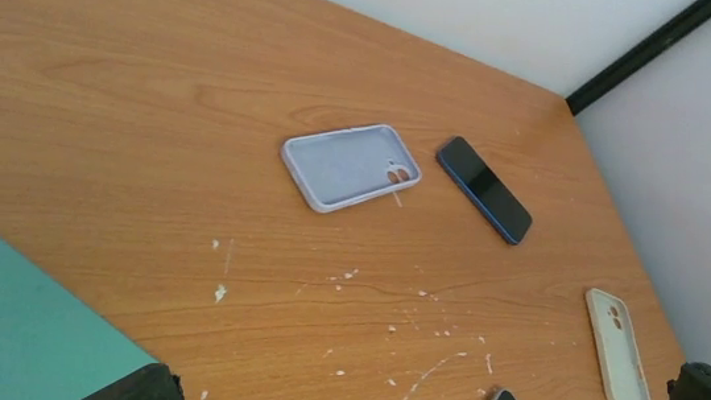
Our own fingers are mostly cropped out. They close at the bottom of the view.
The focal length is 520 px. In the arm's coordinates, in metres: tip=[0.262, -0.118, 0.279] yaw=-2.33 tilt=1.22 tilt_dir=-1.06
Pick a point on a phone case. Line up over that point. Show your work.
Phone case: pixel (340, 168)
Going straight down, the gripper lands: below the image
Gap right in the image ≈ 0.104 m
Gap up in the image ≈ 0.311 m
Image right, in the arm's axes = (cos(yaw), sin(yaw)) = (cos(-2.33), sin(-2.33)) = (-0.688, -0.725)
Image up, in the arm's axes = (-sin(yaw), cos(yaw)) = (0.725, -0.688)
Move = gap right × image right + gap up × image up = 0.104 × (-0.688, -0.725) + 0.311 × (0.725, -0.688) = (0.154, -0.289) m
New position = tip + move = (0.262, -0.118) + (0.154, -0.289) = (0.416, -0.407) m
Length of the move = √(0.154² + (-0.289)²) = 0.327 m
Already lined up (within 0.02 m)? 0.327 ≥ 0.02, so no
